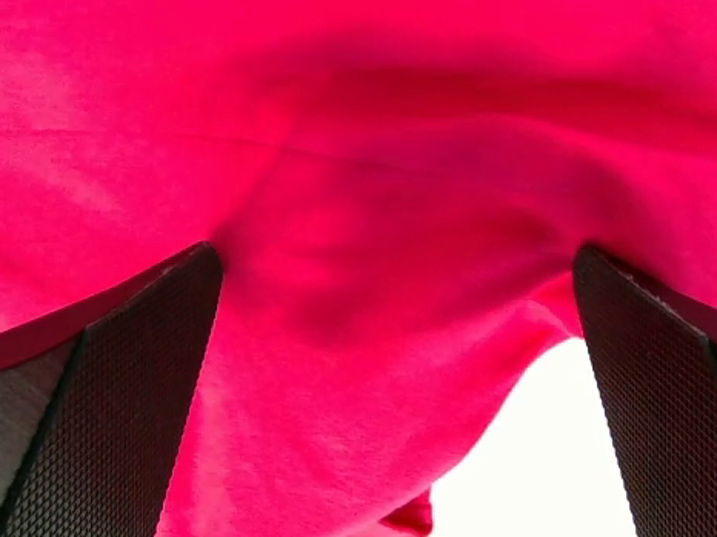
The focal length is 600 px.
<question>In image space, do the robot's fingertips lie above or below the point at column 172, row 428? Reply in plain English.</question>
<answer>The robot's fingertips appear above the point at column 172, row 428 in the photo.</answer>
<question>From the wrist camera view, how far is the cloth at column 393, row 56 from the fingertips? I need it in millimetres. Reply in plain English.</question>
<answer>The gap between the jaw tips and the cloth at column 393, row 56 is about 49 millimetres.</answer>
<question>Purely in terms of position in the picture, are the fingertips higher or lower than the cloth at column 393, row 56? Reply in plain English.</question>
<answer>The fingertips are lower in the picture.</answer>
